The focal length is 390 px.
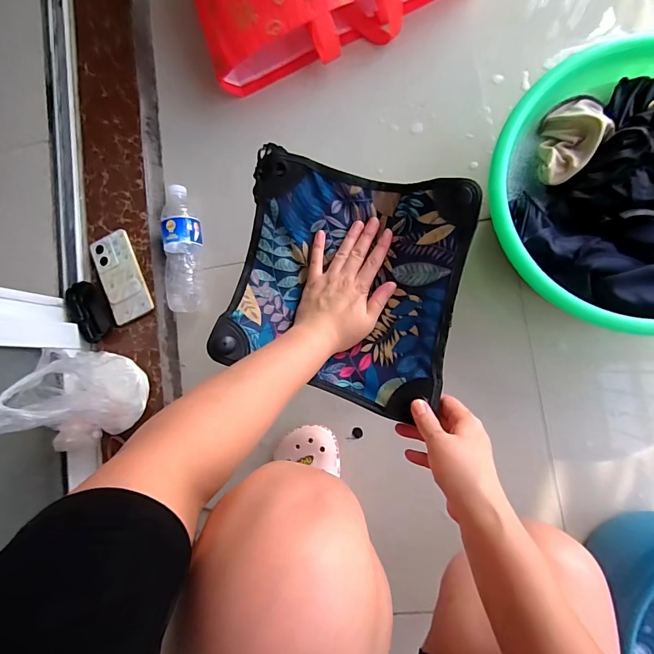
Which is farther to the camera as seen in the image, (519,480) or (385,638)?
(519,480)

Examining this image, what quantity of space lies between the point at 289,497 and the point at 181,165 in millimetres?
696

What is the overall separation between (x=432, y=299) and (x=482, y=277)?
0.870ft

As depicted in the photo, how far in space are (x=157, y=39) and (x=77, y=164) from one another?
0.966 feet

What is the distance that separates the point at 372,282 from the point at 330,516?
313 millimetres

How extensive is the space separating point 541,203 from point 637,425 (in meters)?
0.364

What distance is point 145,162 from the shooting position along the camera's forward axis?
28.34 inches

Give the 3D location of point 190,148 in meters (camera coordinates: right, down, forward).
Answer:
(-0.258, -0.338, 0.739)

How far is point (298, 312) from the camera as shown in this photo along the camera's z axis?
488mm

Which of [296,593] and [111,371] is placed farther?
[111,371]

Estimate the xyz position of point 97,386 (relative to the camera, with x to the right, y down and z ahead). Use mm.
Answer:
(-358, 93, 608)

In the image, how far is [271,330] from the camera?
48.5 cm

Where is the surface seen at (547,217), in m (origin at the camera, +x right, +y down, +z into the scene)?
(0.310, -0.154, 0.548)

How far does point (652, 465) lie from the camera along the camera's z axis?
572 millimetres

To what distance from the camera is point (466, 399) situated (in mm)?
667

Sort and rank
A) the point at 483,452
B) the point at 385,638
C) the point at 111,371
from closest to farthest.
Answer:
the point at 385,638 < the point at 483,452 < the point at 111,371

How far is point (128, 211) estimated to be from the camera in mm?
714

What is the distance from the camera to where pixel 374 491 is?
0.601m

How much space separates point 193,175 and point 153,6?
35.7 centimetres

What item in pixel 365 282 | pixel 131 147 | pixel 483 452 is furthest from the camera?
pixel 131 147

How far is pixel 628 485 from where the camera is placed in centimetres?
57.1

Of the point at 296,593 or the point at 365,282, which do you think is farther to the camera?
the point at 365,282

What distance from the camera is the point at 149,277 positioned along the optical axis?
2.281 ft
